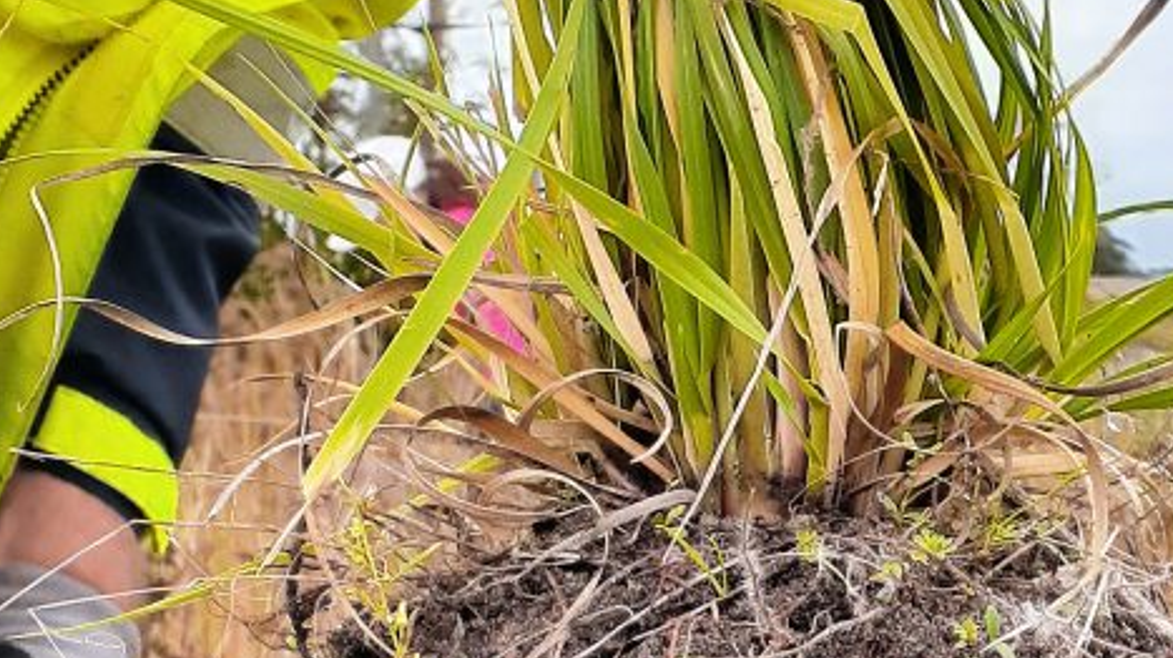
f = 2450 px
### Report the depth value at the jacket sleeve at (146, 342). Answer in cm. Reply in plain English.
Roughly 93.6 cm from the viewpoint.

